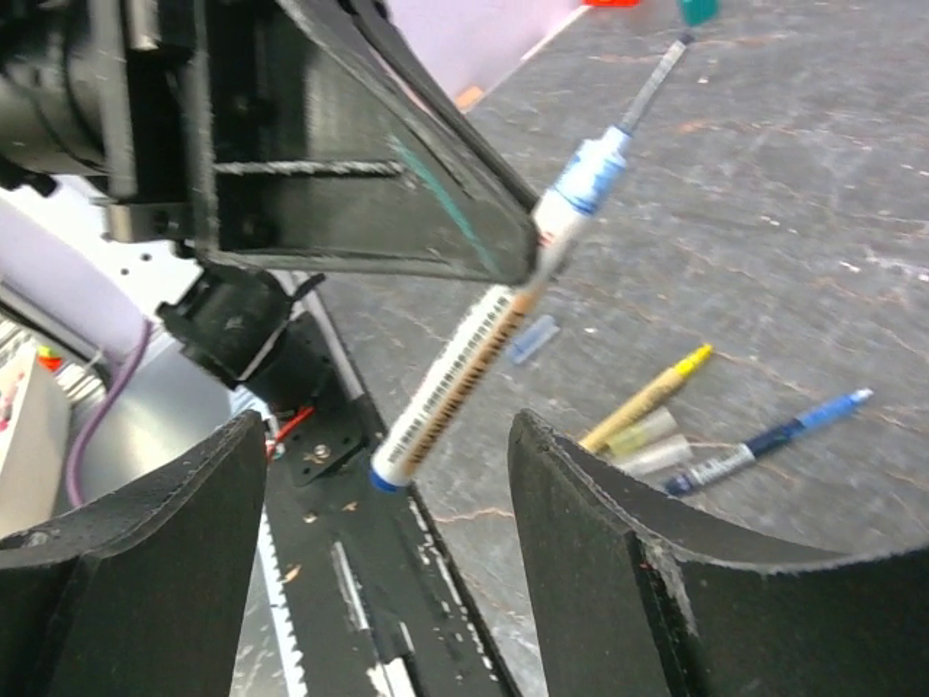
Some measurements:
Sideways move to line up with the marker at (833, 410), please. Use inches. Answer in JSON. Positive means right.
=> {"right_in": 8.6}
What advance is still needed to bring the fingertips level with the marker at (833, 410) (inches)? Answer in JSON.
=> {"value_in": 3.5}
